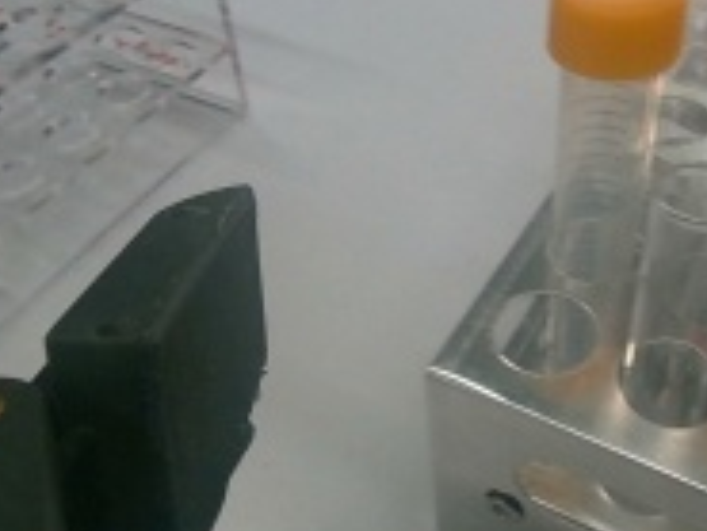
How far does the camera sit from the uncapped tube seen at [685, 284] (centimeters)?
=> Close to 13.2cm.
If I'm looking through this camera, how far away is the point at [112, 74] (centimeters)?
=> Estimated at 28.5cm.
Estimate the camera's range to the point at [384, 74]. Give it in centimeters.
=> About 33.1cm from the camera.
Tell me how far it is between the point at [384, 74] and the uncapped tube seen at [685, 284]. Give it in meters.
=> Looks like 0.219m.
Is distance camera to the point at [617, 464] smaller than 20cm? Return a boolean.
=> true
